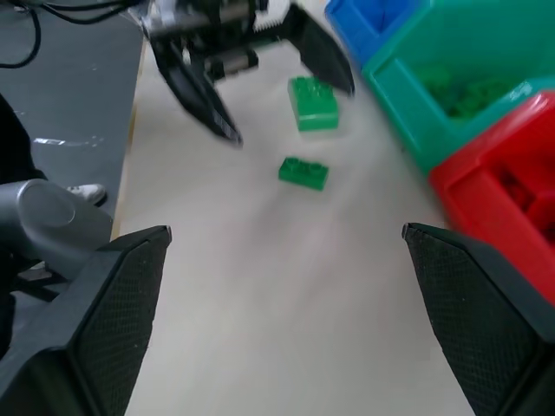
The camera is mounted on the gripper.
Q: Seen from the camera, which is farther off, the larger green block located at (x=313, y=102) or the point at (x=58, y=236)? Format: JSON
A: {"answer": "point at (x=58, y=236)"}
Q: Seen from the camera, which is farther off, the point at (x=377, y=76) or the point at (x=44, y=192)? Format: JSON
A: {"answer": "point at (x=44, y=192)"}
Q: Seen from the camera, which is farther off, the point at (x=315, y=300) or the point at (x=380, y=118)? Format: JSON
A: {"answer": "point at (x=380, y=118)"}
